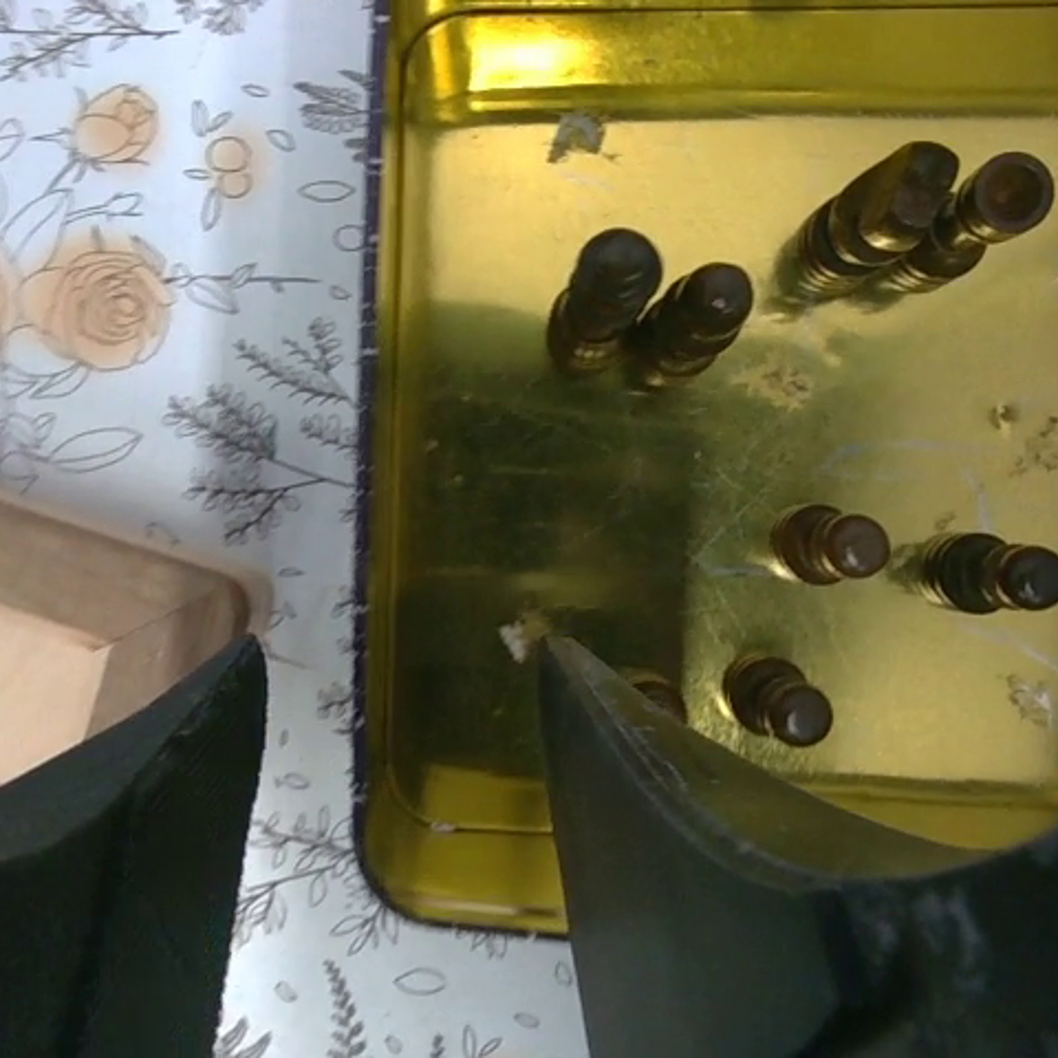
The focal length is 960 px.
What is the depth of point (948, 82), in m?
0.19
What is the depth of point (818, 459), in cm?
19.5
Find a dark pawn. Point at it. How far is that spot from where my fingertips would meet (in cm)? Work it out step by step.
Where the fingertips would meet: pixel (402, 657), depth ≈ 14.9 cm
Dark pawn: pixel (596, 309), depth ≈ 16.2 cm
Ahead = object depth - fingertip depth = 16.2 - 14.9 = 1.3 cm
Right of the fingertips ≈ 3.3 cm
Down from the fingertips ≈ -5.7 cm
Total distance = √(ahead² + right² + down²) = √(1.3² + 3.3² + (-5.7)²) = 6.7 cm
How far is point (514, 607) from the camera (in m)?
0.20
